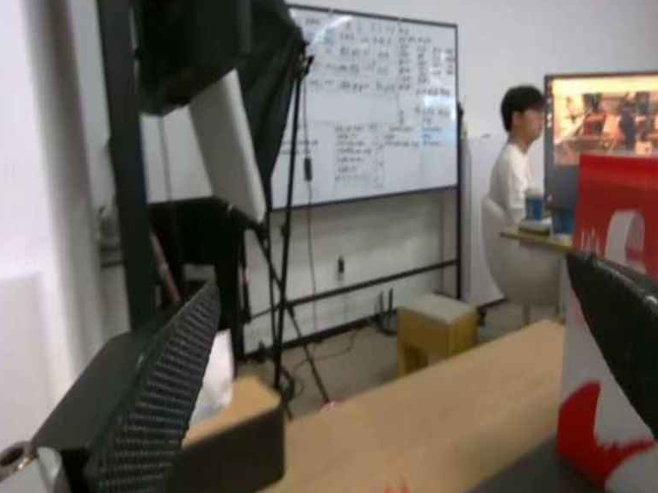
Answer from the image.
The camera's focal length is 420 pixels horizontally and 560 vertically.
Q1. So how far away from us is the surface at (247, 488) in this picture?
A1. Around 51.3 cm

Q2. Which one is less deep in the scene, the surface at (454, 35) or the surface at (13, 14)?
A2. The surface at (13, 14)

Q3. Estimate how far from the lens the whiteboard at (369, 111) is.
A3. Around 266.8 cm

